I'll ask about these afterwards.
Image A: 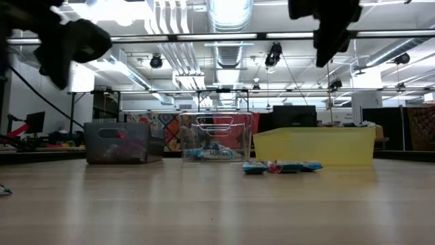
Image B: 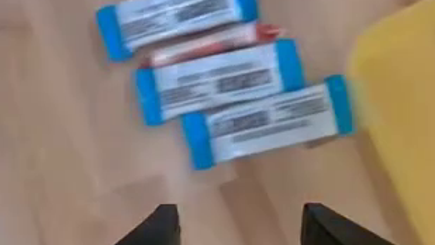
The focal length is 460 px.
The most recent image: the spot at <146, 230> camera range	8.8 centimetres
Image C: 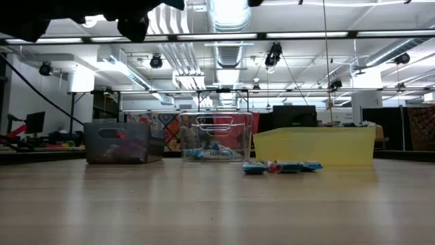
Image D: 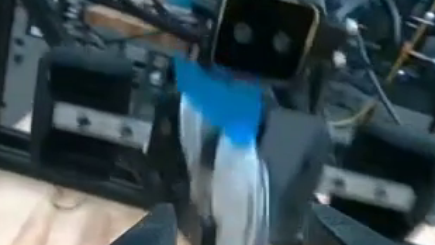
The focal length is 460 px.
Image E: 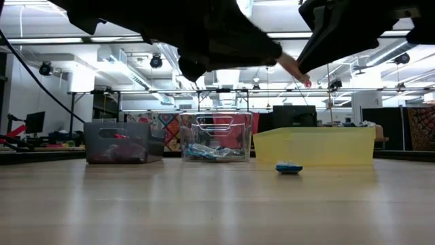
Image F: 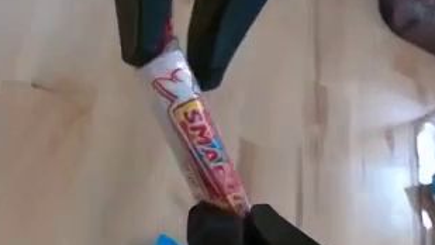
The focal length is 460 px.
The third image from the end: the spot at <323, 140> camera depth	19.0 centimetres
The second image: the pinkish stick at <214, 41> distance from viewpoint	26.5 centimetres
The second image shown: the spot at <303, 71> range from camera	26.8 centimetres
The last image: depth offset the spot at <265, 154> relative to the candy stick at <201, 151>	17.7 centimetres
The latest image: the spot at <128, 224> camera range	22.1 centimetres
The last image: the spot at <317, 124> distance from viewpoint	31.4 centimetres
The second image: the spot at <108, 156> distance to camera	28.1 centimetres
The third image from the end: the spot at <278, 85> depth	22.5 centimetres
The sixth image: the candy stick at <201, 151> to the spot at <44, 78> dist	15.4 centimetres
